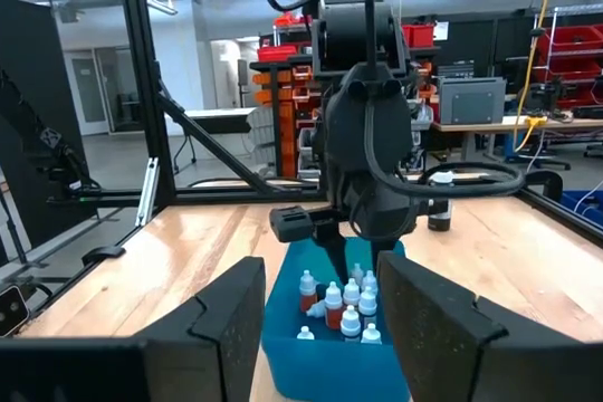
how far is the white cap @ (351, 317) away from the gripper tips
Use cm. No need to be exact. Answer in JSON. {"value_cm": 26}
